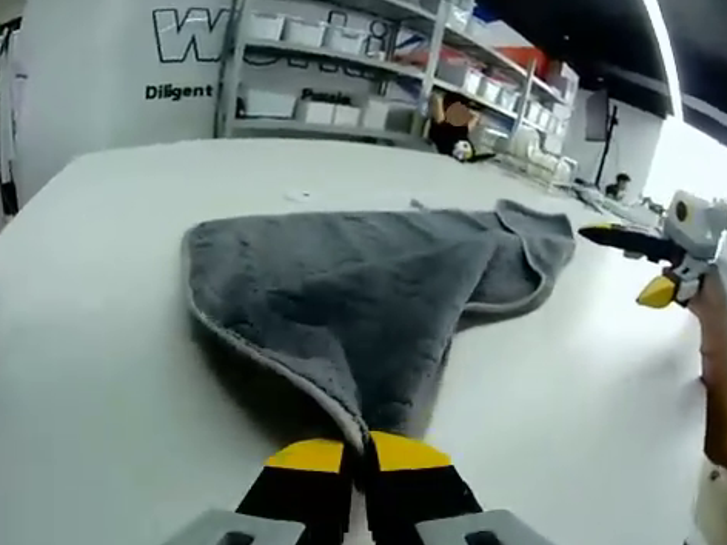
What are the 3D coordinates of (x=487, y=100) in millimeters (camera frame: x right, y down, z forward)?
(1261, -1761, 2830)

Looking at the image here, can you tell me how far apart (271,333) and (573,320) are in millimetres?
307

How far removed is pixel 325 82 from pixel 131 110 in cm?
162.6

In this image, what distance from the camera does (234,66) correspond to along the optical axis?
1557mm

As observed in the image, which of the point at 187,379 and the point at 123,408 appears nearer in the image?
the point at 123,408

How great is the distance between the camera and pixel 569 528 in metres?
0.107

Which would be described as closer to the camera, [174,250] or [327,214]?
[174,250]

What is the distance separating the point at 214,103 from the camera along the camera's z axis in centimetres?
209.6

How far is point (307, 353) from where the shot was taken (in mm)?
179

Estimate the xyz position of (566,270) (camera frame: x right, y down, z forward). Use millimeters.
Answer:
(309, -8, 431)

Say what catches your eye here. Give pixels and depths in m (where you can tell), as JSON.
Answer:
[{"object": "grey towel", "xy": [365, 285], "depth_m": 0.235}, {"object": "table", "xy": [73, 385]}]

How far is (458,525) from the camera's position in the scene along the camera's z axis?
0.194ft

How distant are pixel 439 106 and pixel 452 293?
8.280 feet

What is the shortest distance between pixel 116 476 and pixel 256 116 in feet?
7.924

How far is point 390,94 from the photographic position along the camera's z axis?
2833 mm

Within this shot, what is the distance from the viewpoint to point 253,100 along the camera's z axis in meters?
1.992

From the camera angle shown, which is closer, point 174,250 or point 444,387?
point 444,387

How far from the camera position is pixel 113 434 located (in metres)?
0.114
